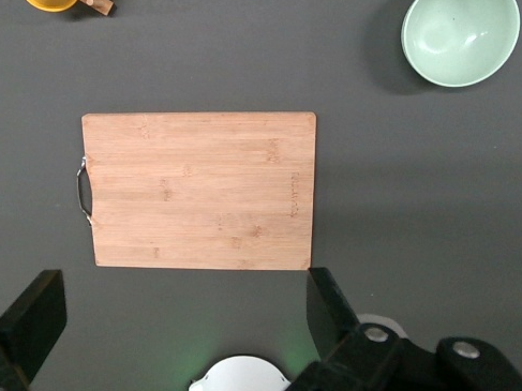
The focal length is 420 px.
(1) 14 cm of clearance, enough for the cutting board at (196, 190)? Write 1 for yes and 0 for no.
Solution: 0
(2) Estimate the camera's range to the cutting board at (196, 190).
Solution: approximately 61.2 cm
